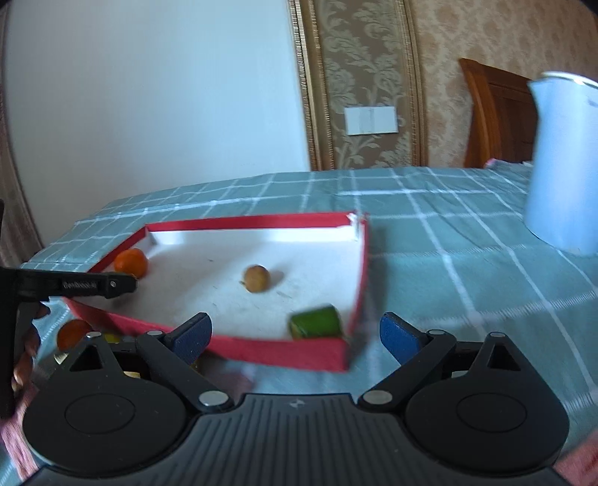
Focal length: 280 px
If a grasp were aimed at the exact centre of this view, on which side of the gripper would the orange located at (131, 262) be, right or left?
Left.
If the orange located at (131, 262) were pushed toward the left edge of the photo, would it get horizontally farther from the small brown fruit located at (256, 279)?
Yes.
